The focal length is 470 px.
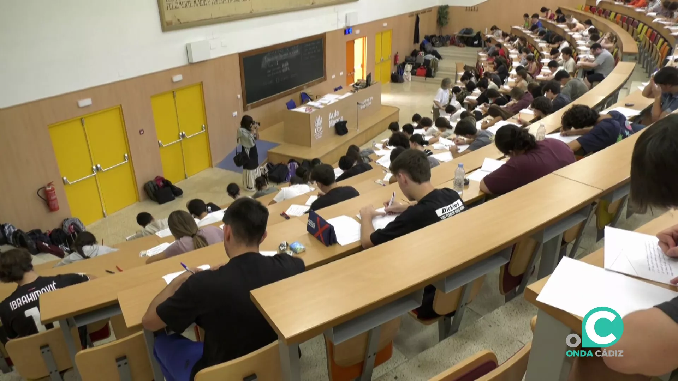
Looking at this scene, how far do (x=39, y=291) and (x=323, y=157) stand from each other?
6.55m

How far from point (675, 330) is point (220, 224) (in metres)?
4.41

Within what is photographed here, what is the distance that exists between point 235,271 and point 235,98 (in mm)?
8152

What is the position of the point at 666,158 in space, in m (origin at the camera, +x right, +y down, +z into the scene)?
(0.93, -0.09, 1.33)

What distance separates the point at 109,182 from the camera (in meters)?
7.78

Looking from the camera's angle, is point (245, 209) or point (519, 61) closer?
point (245, 209)

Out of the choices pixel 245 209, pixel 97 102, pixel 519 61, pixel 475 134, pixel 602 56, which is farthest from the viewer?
pixel 519 61

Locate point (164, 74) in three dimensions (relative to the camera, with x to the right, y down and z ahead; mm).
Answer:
(-3057, -2031, 8188)

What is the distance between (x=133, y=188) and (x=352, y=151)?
4.02m

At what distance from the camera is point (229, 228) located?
2.34 m

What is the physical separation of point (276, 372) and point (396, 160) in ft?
5.06

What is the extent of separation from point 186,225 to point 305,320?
250cm

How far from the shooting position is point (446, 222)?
2.58 meters

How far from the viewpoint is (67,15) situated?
6.62m

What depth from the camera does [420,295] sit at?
2176 millimetres

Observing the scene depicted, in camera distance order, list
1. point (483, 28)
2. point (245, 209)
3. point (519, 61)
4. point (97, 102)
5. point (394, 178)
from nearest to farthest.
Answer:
point (245, 209), point (394, 178), point (97, 102), point (519, 61), point (483, 28)

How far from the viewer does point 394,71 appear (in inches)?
634

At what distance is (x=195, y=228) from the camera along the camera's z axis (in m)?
4.04

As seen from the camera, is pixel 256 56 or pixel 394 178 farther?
pixel 256 56

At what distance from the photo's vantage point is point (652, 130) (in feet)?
4.51

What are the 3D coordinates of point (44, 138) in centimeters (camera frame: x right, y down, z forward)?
(-420, -75, 667)

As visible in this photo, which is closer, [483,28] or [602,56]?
[602,56]

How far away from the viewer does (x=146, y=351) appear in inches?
102
